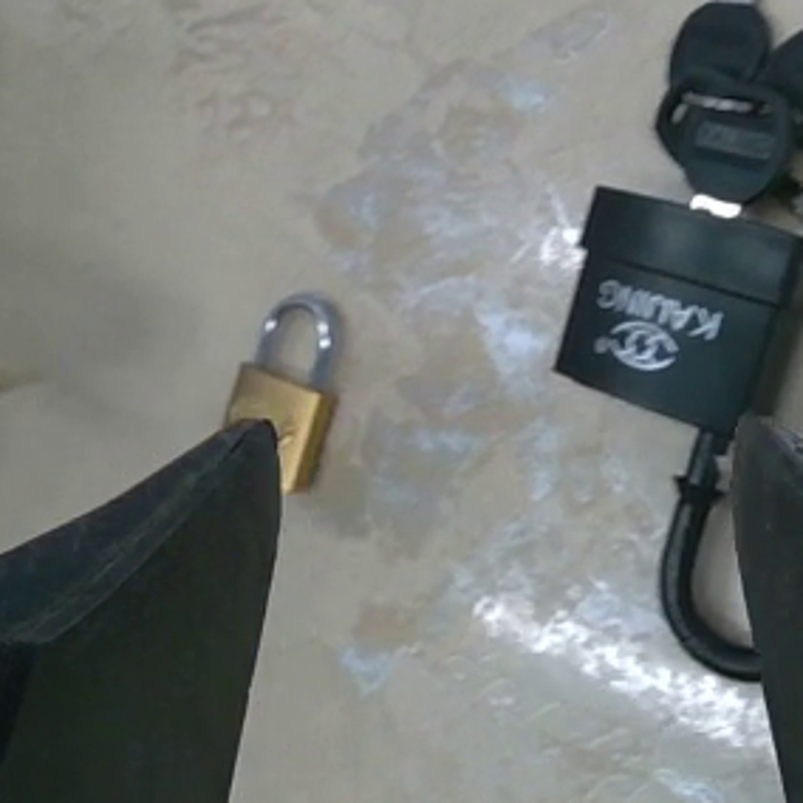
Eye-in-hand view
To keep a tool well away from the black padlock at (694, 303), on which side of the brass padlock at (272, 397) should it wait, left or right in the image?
Left
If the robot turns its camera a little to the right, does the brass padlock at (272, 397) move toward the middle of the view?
No
